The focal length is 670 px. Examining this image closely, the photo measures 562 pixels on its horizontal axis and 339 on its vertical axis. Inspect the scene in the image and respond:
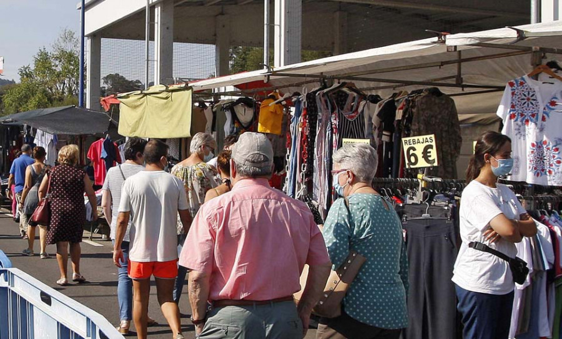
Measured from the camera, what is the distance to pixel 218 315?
128 inches

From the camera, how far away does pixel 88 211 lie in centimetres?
1258

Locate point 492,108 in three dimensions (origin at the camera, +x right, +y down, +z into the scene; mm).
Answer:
(3054, -875, 9734)

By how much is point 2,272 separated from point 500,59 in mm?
5653

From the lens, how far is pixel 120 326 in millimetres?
6641

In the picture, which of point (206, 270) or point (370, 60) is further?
point (370, 60)

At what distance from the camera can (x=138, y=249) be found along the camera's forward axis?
18.9ft

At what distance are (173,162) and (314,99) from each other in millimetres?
3819

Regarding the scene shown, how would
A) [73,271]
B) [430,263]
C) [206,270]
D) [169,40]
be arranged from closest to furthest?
1. [206,270]
2. [430,263]
3. [73,271]
4. [169,40]

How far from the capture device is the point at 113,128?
15.1 meters

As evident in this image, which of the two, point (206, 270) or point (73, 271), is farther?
point (73, 271)

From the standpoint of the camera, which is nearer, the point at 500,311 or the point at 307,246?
the point at 307,246

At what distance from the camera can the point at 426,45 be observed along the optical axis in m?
5.12

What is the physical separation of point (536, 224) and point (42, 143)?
13373 mm

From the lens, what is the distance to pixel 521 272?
173 inches

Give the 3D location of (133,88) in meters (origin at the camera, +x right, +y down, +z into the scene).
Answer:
(-4.27, -2.36, 19.55)

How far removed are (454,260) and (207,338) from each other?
260 centimetres

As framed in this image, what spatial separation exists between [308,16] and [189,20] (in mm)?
3905

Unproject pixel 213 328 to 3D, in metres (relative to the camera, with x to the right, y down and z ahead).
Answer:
(-0.33, 0.77, 3.25)

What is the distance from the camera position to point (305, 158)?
7.45 metres

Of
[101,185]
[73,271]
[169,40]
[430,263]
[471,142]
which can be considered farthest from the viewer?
[169,40]

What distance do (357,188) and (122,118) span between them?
7533mm

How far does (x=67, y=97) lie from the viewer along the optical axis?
44.7 m
